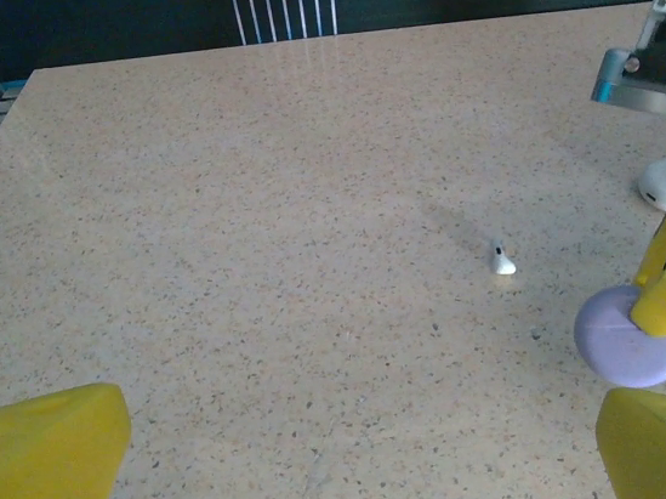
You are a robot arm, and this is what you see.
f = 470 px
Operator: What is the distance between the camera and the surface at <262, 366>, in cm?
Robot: 30.7 centimetres.
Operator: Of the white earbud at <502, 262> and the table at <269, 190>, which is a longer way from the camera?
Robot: The table.
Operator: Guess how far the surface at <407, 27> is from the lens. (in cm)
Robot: 56.3 centimetres.
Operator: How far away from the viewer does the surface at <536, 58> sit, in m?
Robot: 0.498 metres.
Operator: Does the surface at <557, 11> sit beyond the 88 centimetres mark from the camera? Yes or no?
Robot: No.
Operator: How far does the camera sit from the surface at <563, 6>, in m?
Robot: 0.558 metres.
